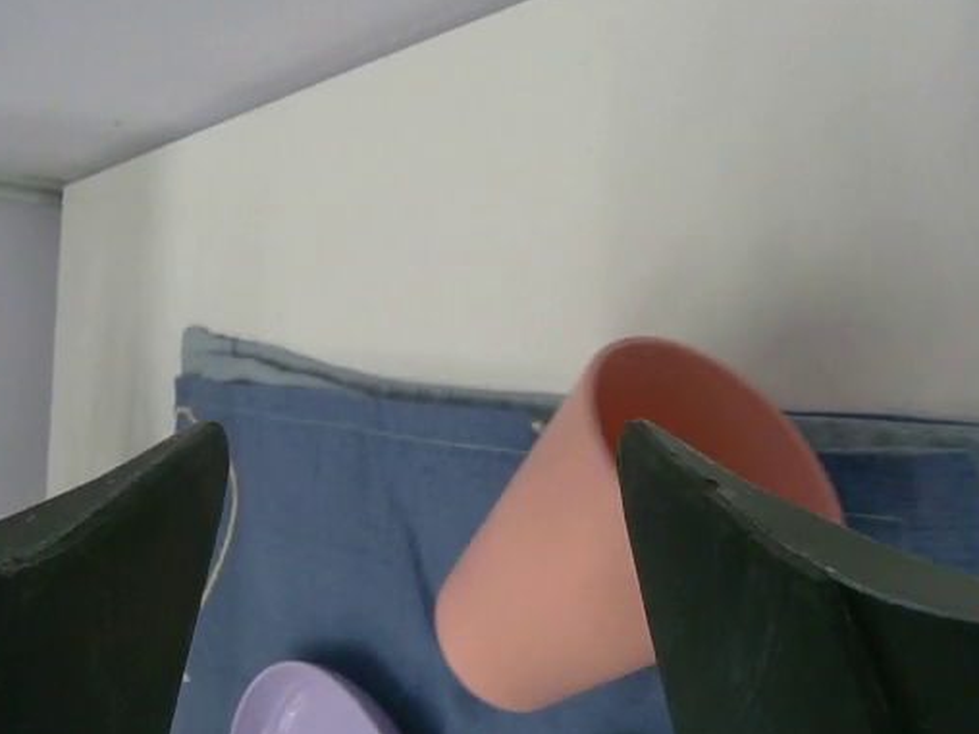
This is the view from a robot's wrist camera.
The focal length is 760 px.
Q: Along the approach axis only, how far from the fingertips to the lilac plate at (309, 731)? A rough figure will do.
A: 2 centimetres
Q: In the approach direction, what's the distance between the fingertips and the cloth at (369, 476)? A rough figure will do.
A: 12 centimetres
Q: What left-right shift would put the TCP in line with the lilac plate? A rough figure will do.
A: left by 7 centimetres
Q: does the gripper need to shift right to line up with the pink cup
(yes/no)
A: yes
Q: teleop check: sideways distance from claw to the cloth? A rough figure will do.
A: left by 3 centimetres
